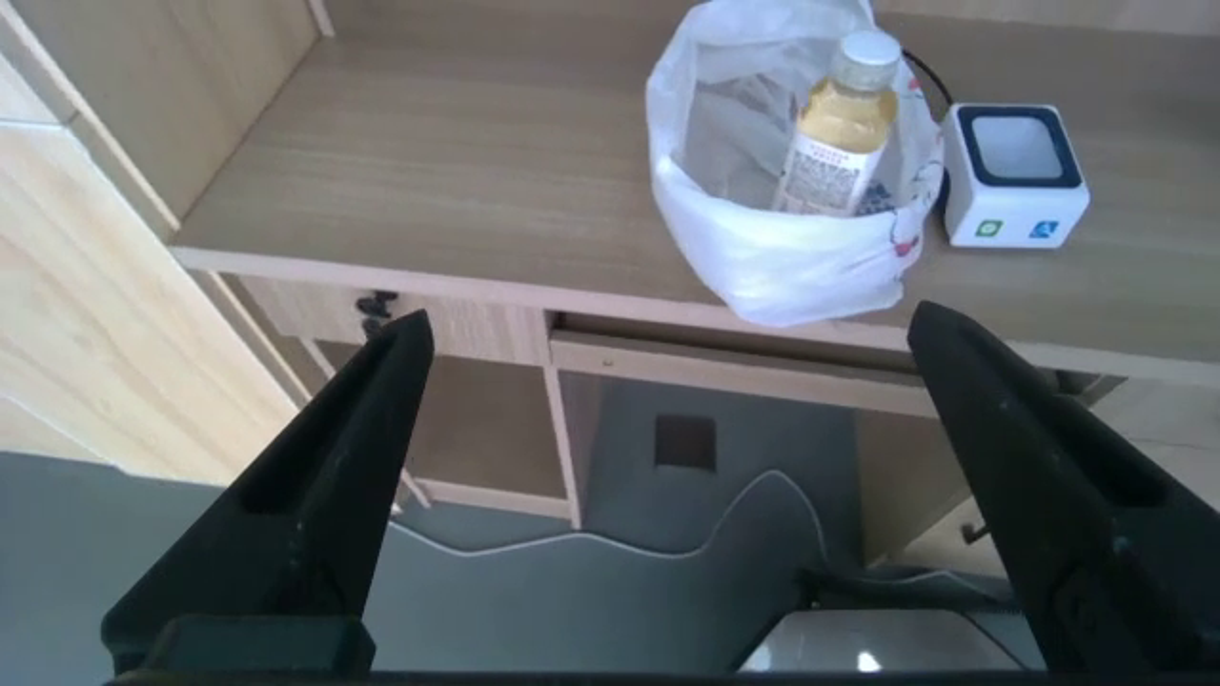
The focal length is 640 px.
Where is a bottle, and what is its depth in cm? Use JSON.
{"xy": [845, 122], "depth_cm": 40.6}
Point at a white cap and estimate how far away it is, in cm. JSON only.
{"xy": [870, 50], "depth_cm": 38.3}
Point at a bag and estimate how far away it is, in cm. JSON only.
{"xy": [797, 269], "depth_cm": 41.8}
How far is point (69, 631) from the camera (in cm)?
101.7
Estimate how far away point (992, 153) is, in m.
0.51
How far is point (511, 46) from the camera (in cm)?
69.2
